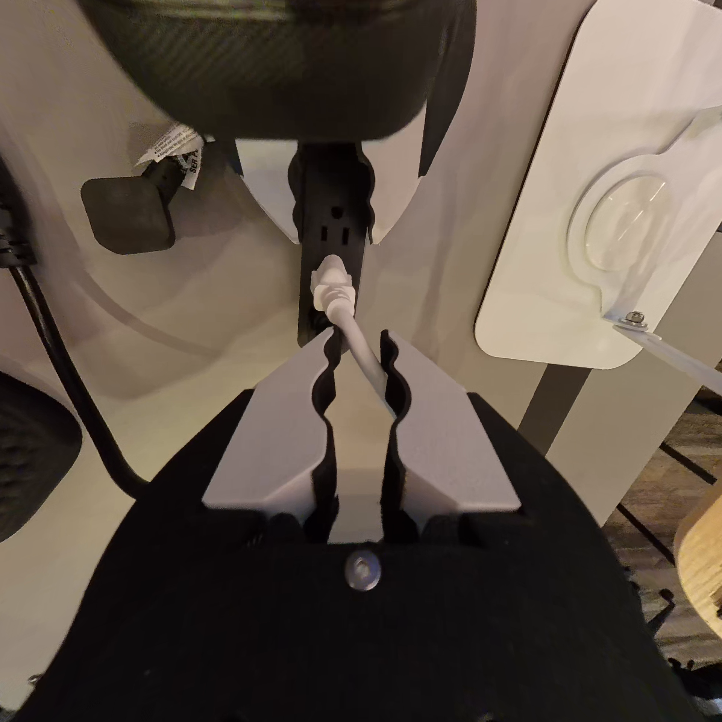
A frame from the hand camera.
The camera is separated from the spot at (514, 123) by 19.0 cm.
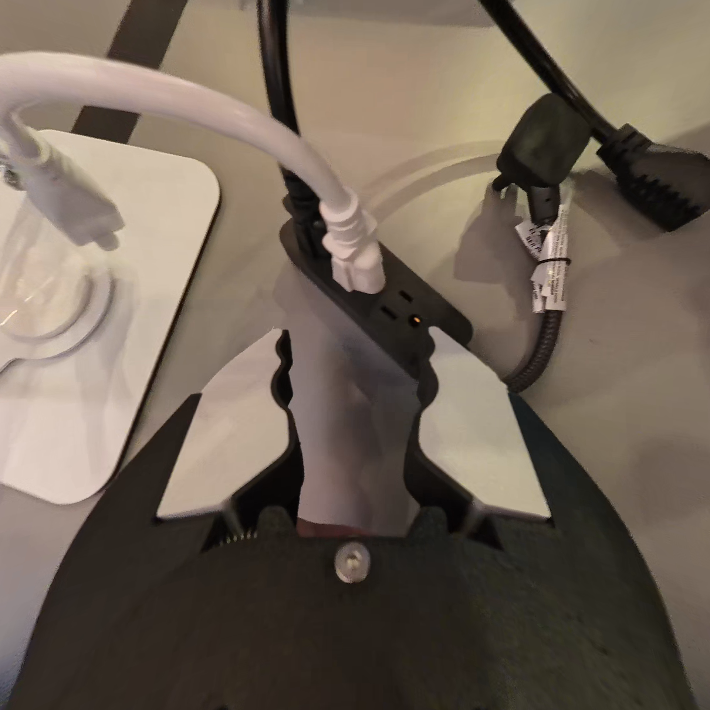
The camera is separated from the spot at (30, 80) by 6.5 cm.
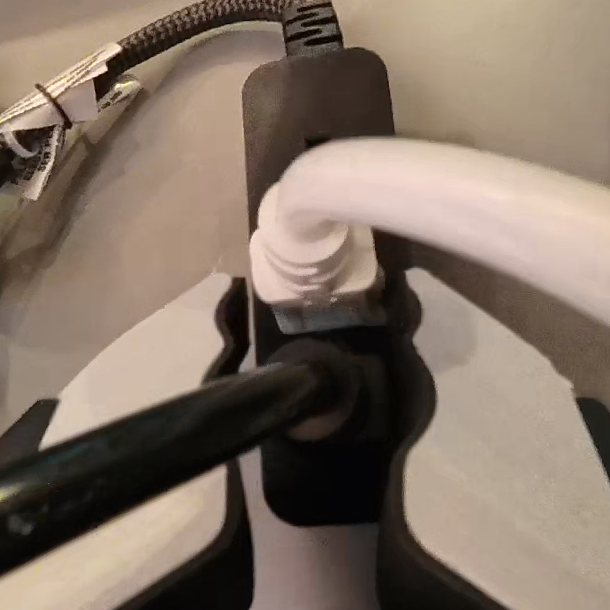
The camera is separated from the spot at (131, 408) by 8.9 cm.
